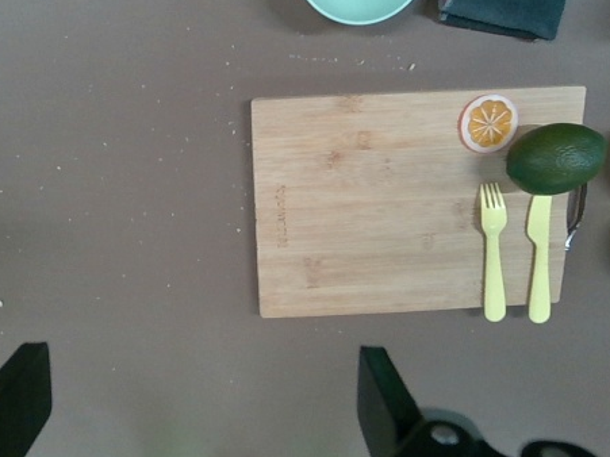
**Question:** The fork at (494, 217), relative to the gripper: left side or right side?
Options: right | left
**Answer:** right

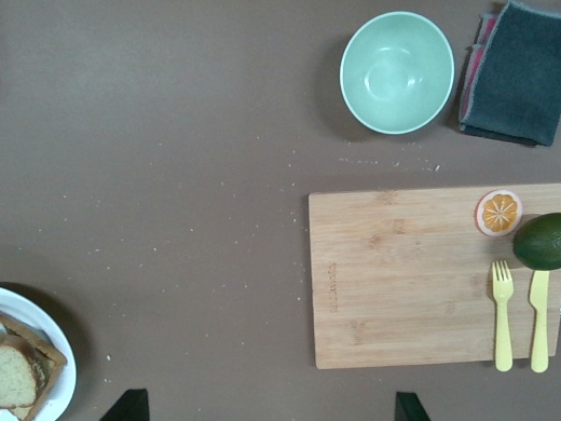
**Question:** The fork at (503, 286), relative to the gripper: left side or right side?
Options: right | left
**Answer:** right

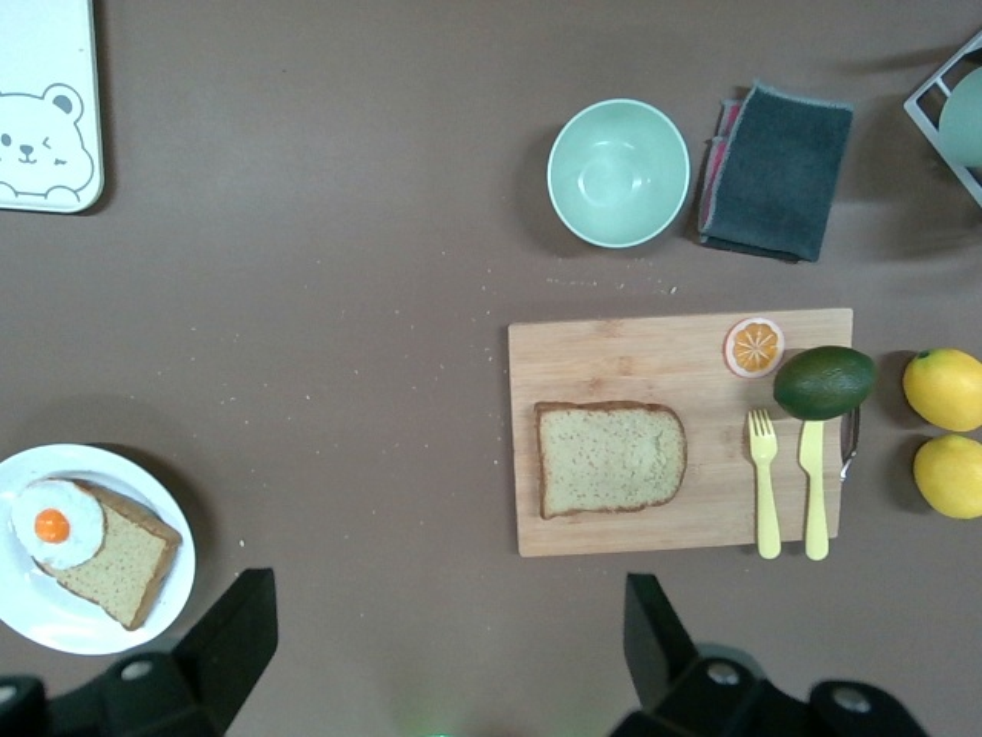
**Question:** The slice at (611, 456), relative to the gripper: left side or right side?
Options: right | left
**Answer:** right

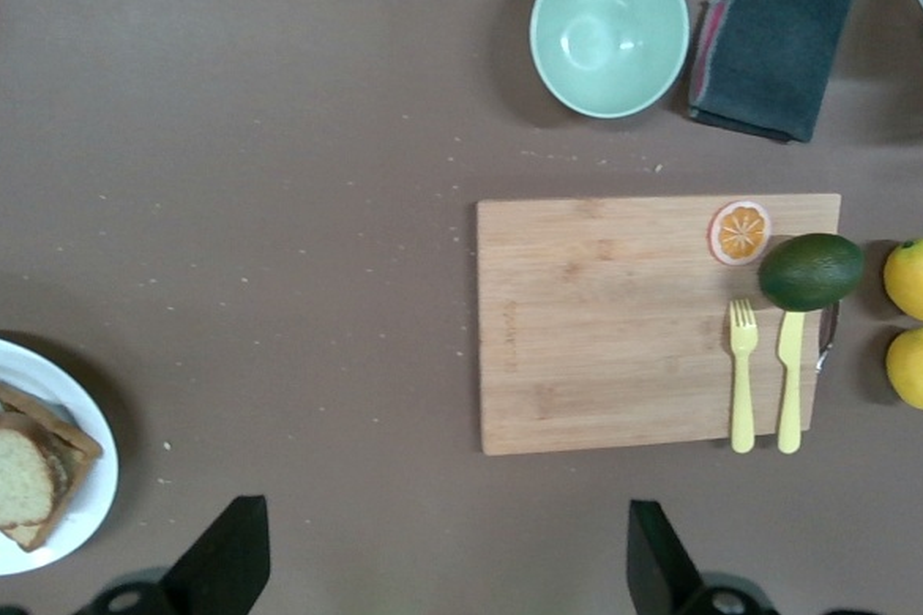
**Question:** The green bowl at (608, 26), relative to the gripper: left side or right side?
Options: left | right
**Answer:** right

